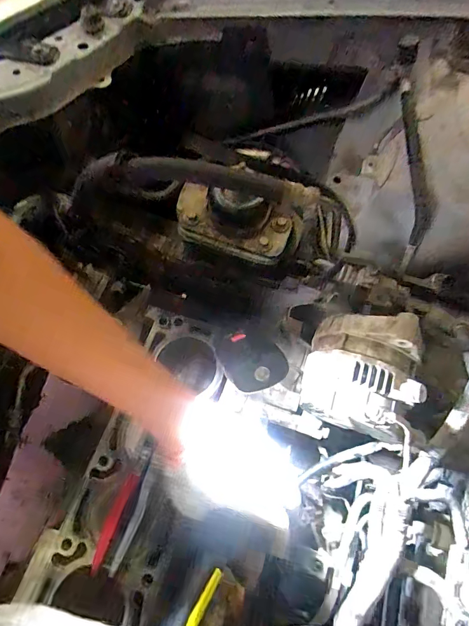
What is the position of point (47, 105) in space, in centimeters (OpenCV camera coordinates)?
(-21.8, -24.1, 45.8)

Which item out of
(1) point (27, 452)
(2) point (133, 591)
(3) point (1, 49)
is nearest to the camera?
(2) point (133, 591)

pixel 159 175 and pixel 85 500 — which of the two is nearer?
pixel 85 500

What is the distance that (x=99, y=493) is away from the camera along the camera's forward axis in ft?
1.53

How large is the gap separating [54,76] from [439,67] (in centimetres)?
45.0

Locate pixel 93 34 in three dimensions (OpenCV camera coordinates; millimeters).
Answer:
(-174, -343, 484)

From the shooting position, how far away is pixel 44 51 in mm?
469

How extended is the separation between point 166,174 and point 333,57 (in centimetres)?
28.7

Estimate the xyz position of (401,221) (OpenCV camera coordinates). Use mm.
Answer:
(208, -113, 489)

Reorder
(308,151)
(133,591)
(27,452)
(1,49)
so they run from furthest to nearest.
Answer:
(27,452) → (308,151) → (1,49) → (133,591)

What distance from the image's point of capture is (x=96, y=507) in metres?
0.46

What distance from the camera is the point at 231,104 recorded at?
0.58 metres

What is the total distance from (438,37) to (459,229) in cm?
24.7

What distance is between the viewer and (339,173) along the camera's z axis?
575mm

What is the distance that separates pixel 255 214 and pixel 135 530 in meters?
0.43

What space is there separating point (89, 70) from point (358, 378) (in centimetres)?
48.7

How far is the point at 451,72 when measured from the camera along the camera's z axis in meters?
0.45

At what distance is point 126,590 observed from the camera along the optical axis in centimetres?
42.5

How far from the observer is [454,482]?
520 mm

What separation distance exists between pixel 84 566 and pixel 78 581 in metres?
0.01

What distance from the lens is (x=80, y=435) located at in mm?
836

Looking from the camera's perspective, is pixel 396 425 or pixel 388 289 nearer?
pixel 396 425
